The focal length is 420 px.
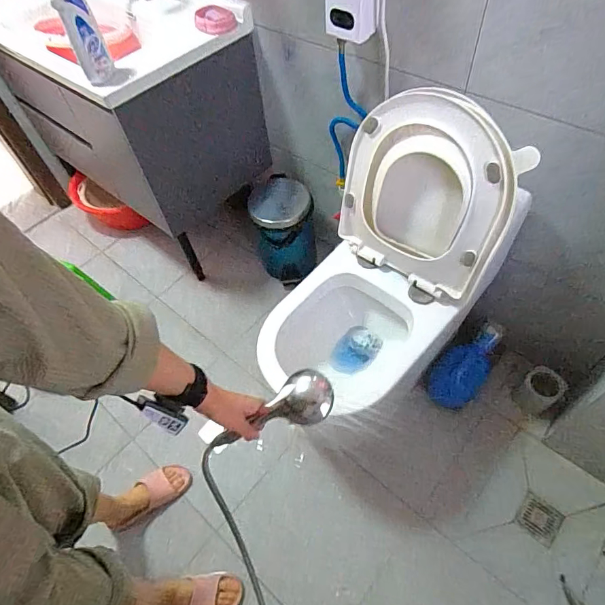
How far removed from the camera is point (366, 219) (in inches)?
41.51

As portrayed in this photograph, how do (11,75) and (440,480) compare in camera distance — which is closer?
(440,480)

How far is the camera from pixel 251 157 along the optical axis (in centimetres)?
153.0

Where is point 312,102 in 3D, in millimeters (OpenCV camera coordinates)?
(30, -604, 1264)

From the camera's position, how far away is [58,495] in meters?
0.739

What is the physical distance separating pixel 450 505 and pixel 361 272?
700mm

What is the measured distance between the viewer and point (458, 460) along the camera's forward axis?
1.224 meters

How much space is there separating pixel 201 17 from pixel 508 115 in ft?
2.927

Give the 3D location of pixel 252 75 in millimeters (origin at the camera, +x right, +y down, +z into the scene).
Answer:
(-162, -735, 1359)

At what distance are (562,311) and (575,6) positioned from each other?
2.297 feet

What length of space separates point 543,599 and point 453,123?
1136mm

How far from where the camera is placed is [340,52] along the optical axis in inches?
41.52

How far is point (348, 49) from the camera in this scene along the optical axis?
40.43 inches

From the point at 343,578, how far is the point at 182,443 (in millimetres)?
602

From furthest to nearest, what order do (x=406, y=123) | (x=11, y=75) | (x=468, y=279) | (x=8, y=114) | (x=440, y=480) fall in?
(x=8, y=114), (x=11, y=75), (x=440, y=480), (x=468, y=279), (x=406, y=123)

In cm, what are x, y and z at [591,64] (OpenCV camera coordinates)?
(51.7, -42.6, 74.9)

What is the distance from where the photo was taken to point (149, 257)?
1768mm

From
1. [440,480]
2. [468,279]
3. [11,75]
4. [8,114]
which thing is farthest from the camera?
[8,114]

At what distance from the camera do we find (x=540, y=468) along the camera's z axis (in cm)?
119.1

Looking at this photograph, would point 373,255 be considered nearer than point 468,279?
No

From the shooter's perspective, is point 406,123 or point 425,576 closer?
point 406,123

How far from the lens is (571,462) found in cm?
118.0

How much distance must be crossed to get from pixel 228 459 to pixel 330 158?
39.02 inches
